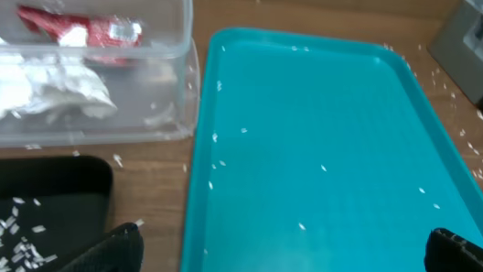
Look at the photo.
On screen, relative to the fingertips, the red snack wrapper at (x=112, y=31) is higher.
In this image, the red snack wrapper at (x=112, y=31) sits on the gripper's left.
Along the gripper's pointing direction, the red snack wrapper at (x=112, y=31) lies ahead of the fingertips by 297 mm.
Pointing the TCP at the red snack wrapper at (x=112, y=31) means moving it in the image up.
